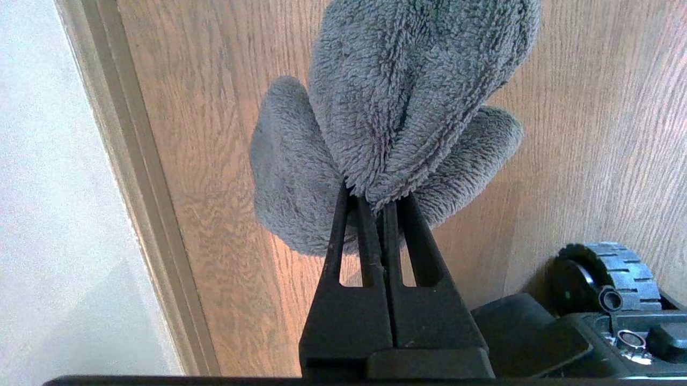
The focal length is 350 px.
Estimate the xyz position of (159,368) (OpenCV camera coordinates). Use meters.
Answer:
(-0.259, 0.239, 0.492)

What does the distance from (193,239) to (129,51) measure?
0.263 m

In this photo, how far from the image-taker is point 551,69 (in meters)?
0.426

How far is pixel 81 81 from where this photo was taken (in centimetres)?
35.5

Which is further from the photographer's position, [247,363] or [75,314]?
[247,363]

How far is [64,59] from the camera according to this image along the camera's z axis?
0.335 meters

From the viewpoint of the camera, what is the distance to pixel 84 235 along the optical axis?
358mm

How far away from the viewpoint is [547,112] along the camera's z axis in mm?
448

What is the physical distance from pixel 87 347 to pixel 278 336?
30.2 cm

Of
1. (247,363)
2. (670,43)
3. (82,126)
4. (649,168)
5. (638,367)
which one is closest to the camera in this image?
(638,367)

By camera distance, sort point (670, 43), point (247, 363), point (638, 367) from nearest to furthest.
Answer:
point (638, 367) → point (670, 43) → point (247, 363)

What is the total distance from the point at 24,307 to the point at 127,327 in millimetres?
145

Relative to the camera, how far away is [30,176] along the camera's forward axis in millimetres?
297

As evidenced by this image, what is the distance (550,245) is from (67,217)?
2.029 feet

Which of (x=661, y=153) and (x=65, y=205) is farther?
(x=661, y=153)

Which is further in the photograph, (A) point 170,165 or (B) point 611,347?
(A) point 170,165

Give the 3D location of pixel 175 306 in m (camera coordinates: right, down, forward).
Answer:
(-0.244, 0.156, 0.506)

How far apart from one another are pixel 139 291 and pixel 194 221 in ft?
0.379

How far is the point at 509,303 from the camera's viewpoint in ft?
1.627

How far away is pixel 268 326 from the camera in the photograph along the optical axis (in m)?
0.599

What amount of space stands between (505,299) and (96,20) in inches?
24.32

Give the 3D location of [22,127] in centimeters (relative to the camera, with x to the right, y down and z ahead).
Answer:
(-26.8, -6.1, 29.1)

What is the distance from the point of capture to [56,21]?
1.069 ft
